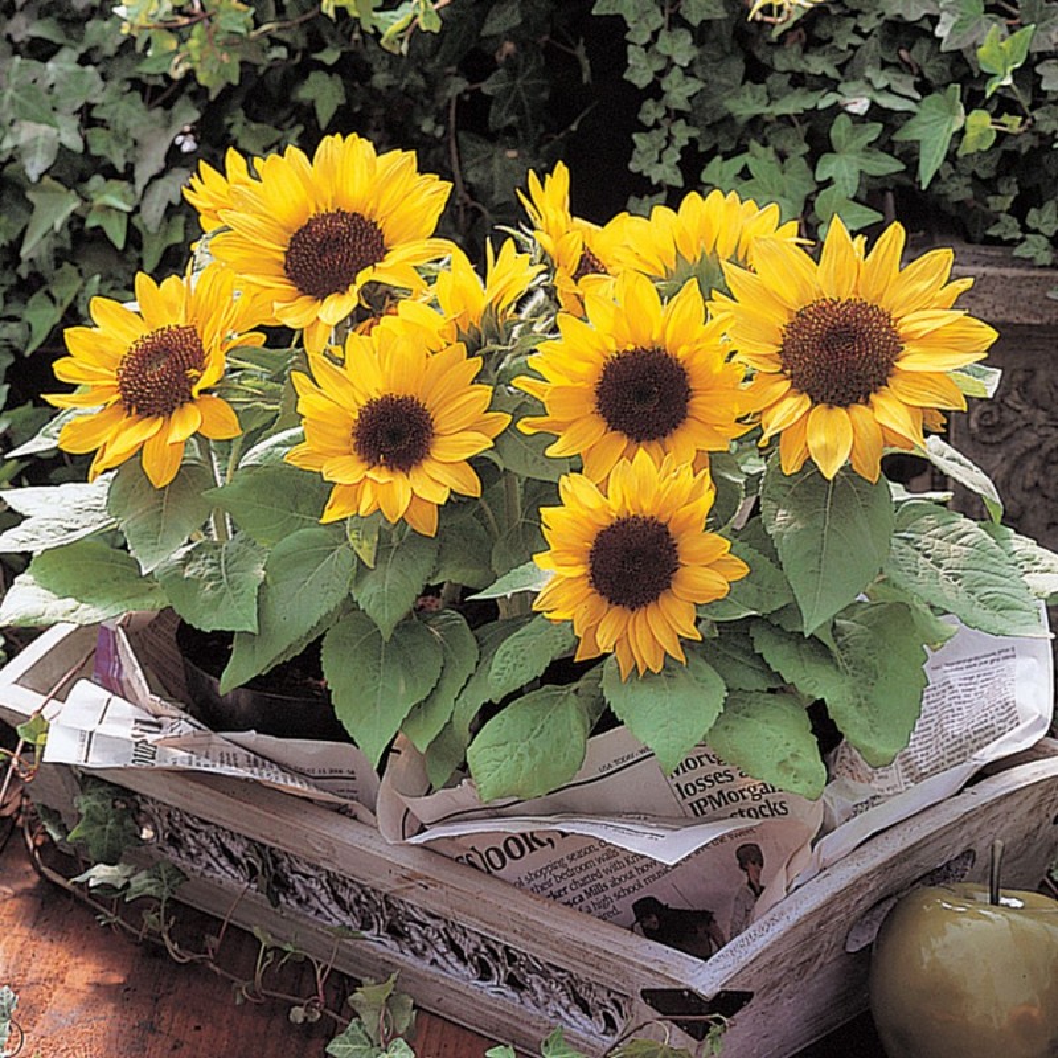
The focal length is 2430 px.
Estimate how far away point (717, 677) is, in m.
1.237
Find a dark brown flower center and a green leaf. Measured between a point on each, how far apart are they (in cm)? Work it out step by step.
Dark brown flower center: at (840, 351), depth: about 118.3 cm
Green leaf: at (827, 534), depth: about 120.4 cm
Difference in the image plane: about 9.0 cm
Depth difference = 120.4 - 118.3 = 2.1 cm
Total distance = sqrt(difference in the image plane^2 + depth difference^2) = sqrt(9.0^2 + 2.1^2) = 9.2 cm
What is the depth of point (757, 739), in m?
1.233
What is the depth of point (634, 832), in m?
1.286
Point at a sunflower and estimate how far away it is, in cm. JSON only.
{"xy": [849, 347], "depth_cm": 118.3}
